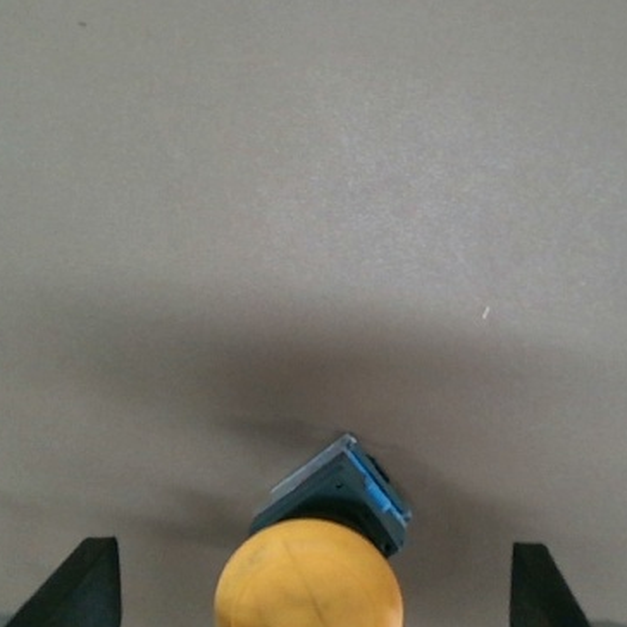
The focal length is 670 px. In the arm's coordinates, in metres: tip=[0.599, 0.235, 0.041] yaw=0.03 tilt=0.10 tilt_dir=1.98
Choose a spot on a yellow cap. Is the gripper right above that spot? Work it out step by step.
Yellow cap: pixel (310, 605)
Going straight down, the gripper lands at: (322, 558)
Offset right in the picture ≈ 0.000 m
Offset up in the picture ≈ 0.002 m
Picture right, in the arm's axes = (cos(yaw), sin(yaw)) = (cos(0.03), sin(0.03)) = (1.000, 0.030)
Picture up, in the arm's axes = (-sin(yaw), cos(yaw)) = (-0.030, 1.000)
Move = offset right × picture right + offset up × picture up = 0.000 × (1.000, 0.030) + 0.002 × (-0.030, 1.000) = (0.000, 0.002) m
Target = tip + move = (0.599, 0.235) + (0.000, 0.002) = (0.599, 0.237) m
Distance to move = √(0.000² + 0.002²) = 0.002 m
Lined up (within 0.02 m)? 0.002 < 0.02, so yes
